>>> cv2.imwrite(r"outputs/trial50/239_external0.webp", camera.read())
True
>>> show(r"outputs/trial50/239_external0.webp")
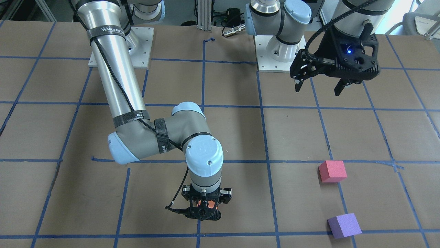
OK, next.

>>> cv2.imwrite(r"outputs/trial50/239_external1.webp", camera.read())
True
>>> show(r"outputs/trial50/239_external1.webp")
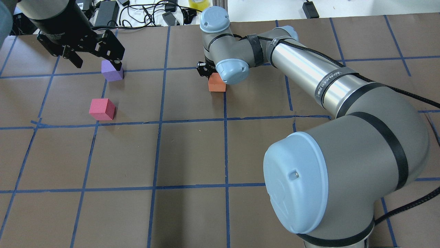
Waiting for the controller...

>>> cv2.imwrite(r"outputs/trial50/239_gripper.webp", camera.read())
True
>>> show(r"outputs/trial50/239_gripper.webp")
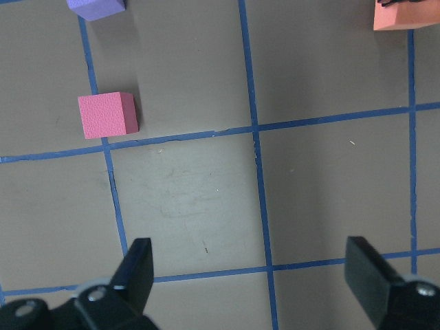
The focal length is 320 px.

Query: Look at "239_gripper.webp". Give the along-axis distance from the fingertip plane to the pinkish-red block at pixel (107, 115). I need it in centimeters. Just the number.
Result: 29.7
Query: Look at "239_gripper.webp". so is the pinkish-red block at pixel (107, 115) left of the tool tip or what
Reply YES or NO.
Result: YES
